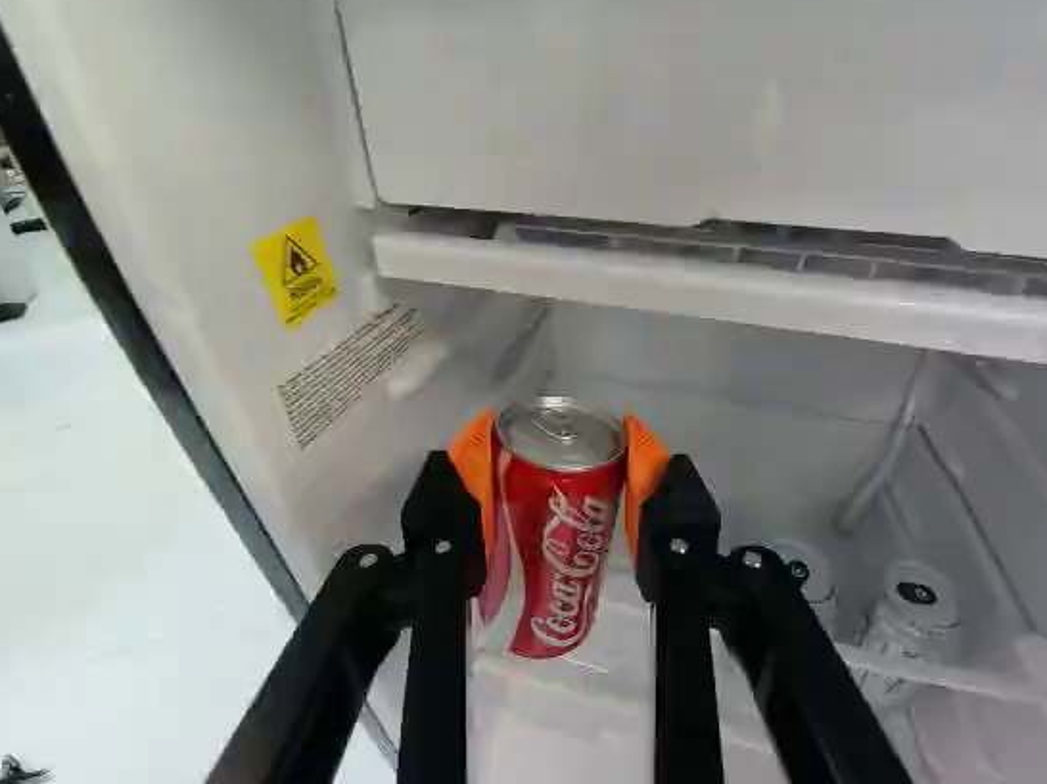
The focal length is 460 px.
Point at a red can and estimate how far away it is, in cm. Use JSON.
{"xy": [560, 464], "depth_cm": 16.8}
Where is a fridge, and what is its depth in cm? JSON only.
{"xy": [766, 167], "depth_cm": 14.1}
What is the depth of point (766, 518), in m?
0.54
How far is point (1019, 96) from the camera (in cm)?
11.7
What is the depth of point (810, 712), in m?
0.09
